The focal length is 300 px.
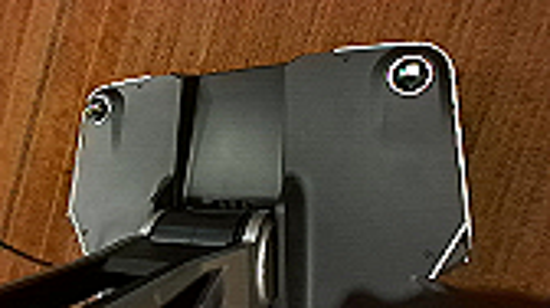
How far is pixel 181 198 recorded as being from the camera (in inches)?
19.34

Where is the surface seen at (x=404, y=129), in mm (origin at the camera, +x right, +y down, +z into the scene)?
(169, -32, 385)

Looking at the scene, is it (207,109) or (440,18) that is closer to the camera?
(207,109)

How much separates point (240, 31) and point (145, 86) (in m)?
0.34

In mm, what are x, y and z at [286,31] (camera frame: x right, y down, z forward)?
(30, -304, 732)

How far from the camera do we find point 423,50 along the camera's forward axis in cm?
38.6

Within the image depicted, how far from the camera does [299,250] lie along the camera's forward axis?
0.39m

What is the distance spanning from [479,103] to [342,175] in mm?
415

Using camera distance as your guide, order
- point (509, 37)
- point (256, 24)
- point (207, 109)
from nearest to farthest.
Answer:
point (207, 109) → point (509, 37) → point (256, 24)

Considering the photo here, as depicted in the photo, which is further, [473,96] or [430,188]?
[473,96]

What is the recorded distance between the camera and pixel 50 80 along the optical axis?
974 mm

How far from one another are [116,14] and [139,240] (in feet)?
2.63

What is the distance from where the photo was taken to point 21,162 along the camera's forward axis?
3.265ft

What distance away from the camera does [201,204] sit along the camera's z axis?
0.48 meters

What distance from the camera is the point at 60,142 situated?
0.94 meters

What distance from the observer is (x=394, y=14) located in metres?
0.66

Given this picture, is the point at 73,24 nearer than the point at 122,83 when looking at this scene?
No

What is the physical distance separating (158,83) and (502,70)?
67.1 cm

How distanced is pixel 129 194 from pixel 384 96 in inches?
17.22

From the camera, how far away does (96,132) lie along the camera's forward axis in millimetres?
547

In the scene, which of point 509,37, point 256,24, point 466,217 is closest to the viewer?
point 466,217

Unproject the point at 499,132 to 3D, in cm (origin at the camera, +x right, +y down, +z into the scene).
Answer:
(45.3, -4.3, 59.5)

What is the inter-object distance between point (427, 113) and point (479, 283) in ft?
1.38
